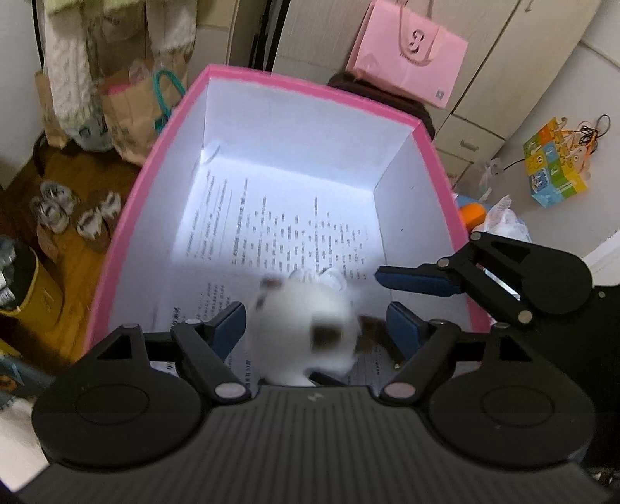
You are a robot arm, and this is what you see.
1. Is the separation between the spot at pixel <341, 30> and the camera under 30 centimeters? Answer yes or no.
no
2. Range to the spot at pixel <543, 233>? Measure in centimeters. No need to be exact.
Maybe 79 centimeters.
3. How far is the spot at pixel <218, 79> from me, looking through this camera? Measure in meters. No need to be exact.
Its depth is about 0.21 meters.
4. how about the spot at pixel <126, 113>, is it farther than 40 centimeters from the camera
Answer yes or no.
yes
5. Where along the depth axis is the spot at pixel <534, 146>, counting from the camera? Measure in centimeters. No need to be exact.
The spot at pixel <534, 146> sits about 78 centimeters away.
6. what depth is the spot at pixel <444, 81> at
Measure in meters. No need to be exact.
Somewhere near 0.72 meters.
